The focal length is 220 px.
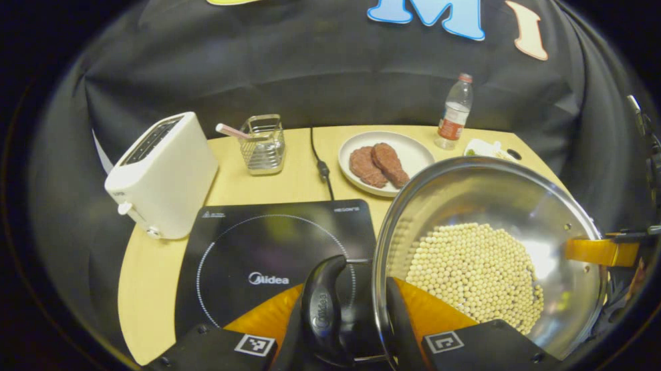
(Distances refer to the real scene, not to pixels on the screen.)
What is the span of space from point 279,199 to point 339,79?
1.235 feet

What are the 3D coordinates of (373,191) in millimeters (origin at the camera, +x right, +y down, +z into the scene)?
(79, 13, 384)

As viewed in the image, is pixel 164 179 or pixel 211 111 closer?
pixel 164 179

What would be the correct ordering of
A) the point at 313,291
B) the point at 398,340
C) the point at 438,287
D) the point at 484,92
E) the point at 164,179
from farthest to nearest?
the point at 484,92 > the point at 164,179 > the point at 438,287 > the point at 313,291 > the point at 398,340

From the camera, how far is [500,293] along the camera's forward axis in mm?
147

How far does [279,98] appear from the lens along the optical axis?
1.720ft

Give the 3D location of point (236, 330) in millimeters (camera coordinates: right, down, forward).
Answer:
(-48, 81, 74)

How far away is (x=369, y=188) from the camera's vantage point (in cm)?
38.2

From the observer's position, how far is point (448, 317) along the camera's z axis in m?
0.077

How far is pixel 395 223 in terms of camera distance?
0.149 m

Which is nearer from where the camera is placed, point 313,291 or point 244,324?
point 244,324

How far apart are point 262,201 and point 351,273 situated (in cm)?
24.6

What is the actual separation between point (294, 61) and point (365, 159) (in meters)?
0.337

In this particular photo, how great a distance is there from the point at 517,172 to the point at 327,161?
37.9cm

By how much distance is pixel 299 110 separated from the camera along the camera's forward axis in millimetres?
558

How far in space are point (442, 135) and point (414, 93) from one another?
0.162 m

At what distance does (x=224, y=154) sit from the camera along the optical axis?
1.728ft

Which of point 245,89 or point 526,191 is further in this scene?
point 245,89

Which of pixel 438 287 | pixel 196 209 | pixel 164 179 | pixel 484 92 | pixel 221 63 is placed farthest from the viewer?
pixel 484 92

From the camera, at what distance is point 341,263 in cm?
14.2

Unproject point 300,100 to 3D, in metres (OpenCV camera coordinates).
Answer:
(-0.085, -0.262, 0.535)

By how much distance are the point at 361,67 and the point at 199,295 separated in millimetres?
627

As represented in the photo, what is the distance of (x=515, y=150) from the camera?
503 millimetres
